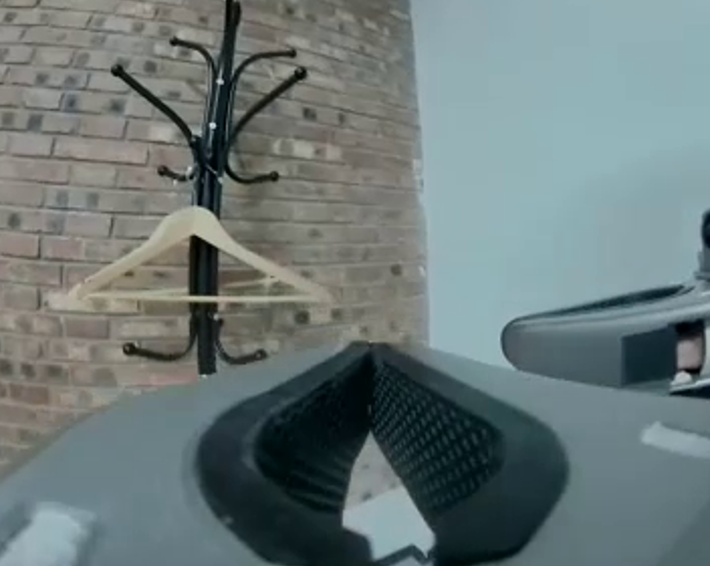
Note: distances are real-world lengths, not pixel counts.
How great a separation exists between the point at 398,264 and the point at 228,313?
0.499 metres

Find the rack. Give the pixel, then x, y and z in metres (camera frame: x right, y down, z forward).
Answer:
(216, 121), at (-0.249, -0.271, 0.456)

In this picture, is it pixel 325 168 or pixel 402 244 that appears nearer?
pixel 325 168

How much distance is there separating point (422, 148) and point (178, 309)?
86.6 cm

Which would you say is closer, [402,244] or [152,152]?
[152,152]

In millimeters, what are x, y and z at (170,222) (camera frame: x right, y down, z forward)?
(-293, -83, 437)

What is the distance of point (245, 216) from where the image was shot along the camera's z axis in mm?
708

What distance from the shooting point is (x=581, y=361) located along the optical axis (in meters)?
0.105

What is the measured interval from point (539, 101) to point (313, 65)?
638mm

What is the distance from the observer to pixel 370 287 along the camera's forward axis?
895 mm

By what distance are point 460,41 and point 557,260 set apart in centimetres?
73.0

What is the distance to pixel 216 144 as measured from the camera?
1.514 ft

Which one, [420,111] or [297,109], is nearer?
[297,109]

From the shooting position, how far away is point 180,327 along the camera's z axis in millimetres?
675

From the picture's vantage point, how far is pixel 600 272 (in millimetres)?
540

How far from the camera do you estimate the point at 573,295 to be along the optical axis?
0.598 meters

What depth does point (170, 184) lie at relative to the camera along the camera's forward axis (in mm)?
616

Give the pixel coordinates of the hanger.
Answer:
(192, 264)

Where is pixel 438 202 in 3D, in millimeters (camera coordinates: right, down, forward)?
(267, -248, 920)
